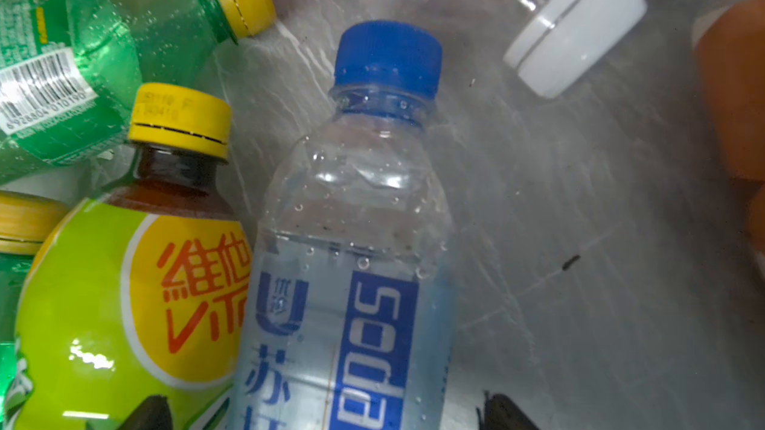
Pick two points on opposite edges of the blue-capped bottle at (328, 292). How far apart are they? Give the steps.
Real size ~ 5.2 cm
Edges: (251, 281), (454, 312)
Size in the image = sqrt((454 - 251)**2 + (312 - 281)**2) = 205 px
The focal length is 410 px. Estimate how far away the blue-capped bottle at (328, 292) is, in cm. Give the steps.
Distance = focal length * real size / size in the image = 410 * 5.2 / 205 = 10.4 cm
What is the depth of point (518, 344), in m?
0.14
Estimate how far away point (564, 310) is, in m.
0.14
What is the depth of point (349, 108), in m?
0.12
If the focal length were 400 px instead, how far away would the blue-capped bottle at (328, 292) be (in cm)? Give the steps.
Distance = focal length * real size / size in the image = 400 * 5.2 / 205 = 10.1 cm
